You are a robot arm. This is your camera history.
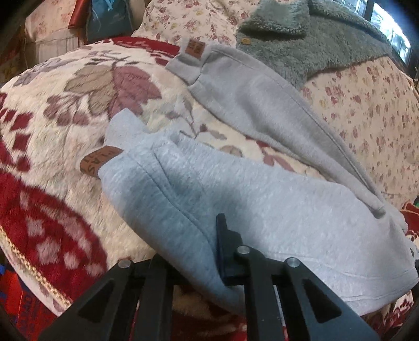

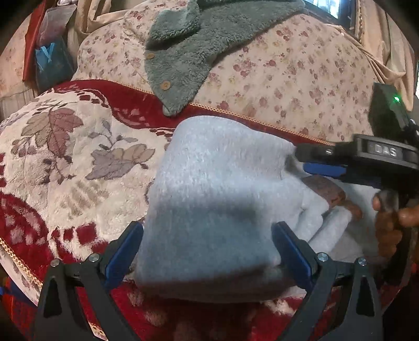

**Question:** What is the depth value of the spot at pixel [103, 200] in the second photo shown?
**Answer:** 179 mm

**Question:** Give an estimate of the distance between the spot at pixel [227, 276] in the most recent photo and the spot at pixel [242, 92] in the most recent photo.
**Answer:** 439 mm

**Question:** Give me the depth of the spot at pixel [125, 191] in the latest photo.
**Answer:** 196 mm

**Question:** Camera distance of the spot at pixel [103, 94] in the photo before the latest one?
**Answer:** 156 mm

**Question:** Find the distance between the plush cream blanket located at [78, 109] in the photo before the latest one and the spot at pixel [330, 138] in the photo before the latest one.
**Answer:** 444 mm

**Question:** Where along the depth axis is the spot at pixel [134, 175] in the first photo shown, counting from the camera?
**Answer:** 87 mm

